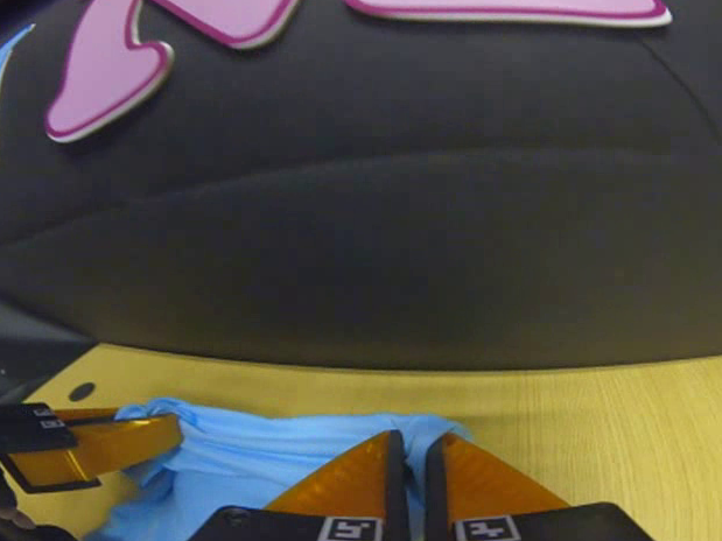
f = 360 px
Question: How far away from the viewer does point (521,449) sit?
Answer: Looks like 22 cm.

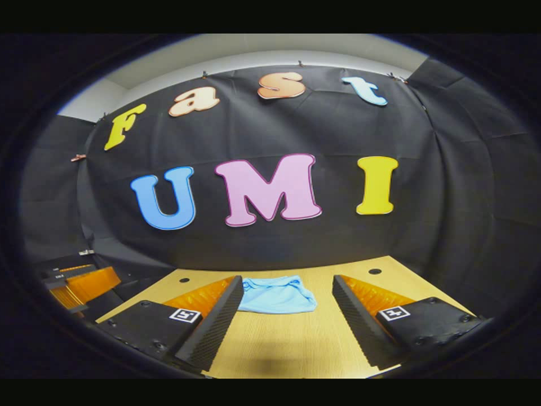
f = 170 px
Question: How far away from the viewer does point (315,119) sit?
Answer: Looks like 52 cm.

